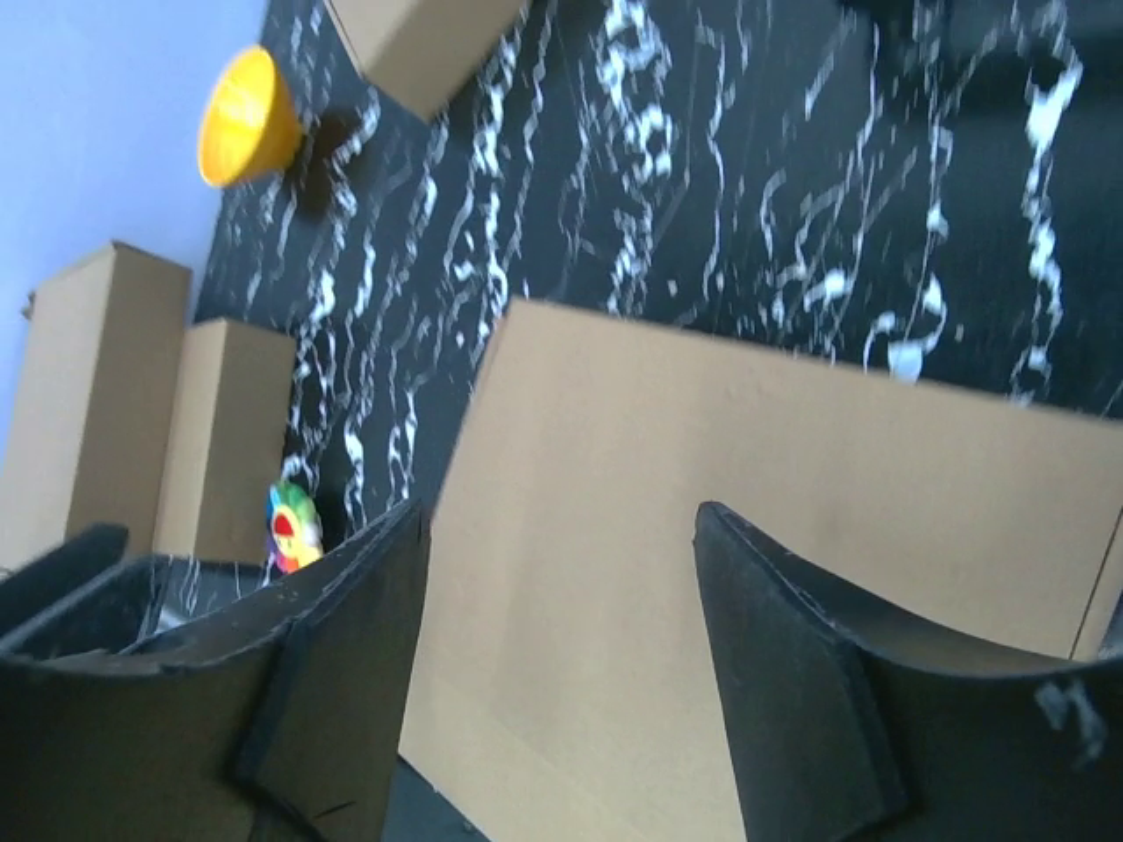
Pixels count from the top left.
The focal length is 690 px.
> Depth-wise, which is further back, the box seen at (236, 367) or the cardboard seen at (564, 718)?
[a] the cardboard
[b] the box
[b]
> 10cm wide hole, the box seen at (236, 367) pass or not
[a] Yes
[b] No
[a]
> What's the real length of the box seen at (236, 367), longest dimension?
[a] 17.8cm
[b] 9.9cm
[a]
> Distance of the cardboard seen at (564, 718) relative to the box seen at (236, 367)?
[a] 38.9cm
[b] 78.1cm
[a]
